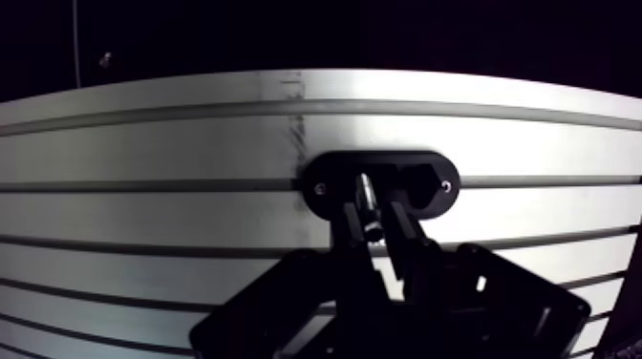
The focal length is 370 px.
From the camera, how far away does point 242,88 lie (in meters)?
0.223

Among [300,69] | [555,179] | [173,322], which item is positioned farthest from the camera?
[173,322]

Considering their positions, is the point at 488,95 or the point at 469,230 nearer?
the point at 488,95

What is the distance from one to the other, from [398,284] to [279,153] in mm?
129

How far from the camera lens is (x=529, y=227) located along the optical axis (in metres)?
0.247

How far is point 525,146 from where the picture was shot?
0.230 metres

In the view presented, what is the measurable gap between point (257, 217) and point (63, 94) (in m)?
0.173

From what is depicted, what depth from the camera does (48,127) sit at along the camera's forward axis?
0.233 m

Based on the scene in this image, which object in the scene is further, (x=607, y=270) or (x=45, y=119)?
(x=607, y=270)

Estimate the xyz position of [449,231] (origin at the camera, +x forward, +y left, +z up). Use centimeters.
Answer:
(24.7, -10.2, -3.5)

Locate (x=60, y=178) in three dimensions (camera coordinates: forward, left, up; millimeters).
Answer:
(239, 192, 4)

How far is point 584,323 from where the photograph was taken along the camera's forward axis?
0.285 ft

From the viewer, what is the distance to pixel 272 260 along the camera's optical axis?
0.255 metres

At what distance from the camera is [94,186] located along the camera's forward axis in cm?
24.6

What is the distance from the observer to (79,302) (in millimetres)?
271

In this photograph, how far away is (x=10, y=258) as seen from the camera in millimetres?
261

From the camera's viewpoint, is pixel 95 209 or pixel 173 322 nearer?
pixel 95 209

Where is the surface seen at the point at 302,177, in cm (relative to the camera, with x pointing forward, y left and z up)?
(23.7, 0.3, 0.4)

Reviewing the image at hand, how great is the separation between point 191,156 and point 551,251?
292mm

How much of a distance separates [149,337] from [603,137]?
0.420 metres

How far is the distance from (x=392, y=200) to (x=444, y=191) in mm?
38

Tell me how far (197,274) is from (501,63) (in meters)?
0.265

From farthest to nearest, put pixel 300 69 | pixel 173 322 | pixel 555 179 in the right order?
pixel 173 322 → pixel 555 179 → pixel 300 69
